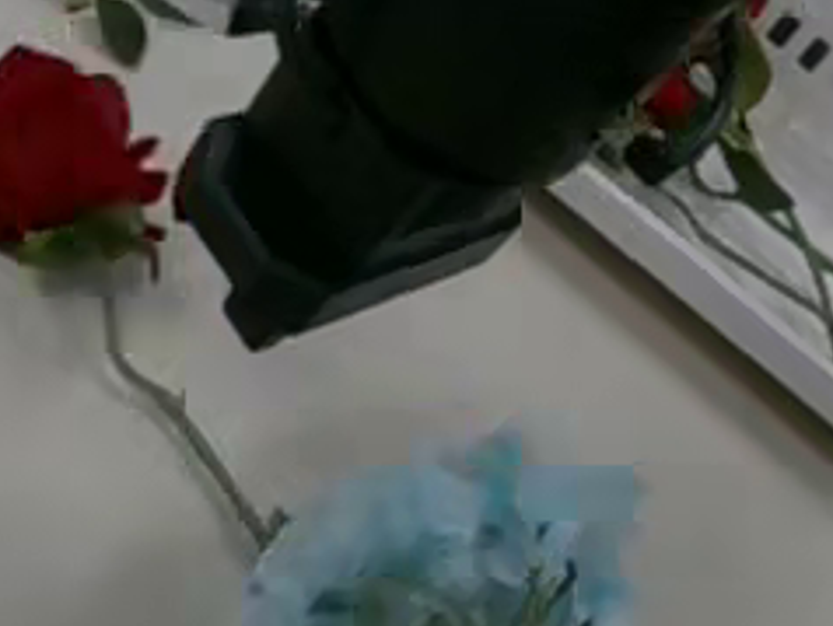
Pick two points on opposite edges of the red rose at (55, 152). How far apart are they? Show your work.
Actual size: about 6.5 cm
Edge pixels: (53, 56), (57, 227)
Size in pixels = sqrt((57 - 53)^2 + (227 - 56)^2) = 171 px
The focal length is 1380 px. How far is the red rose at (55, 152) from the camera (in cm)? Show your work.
Distance from the camera = focal length * actual size / size in pixels = 1380 * 6.5 / 171 = 52.5 cm
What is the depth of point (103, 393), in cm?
52.0
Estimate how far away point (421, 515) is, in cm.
42.9
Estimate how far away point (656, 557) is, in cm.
59.4
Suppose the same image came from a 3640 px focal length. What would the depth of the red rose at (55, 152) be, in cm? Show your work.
Distance from the camera = focal length * actual size / size in pixels = 3640 * 6.5 / 171 = 138.4 cm
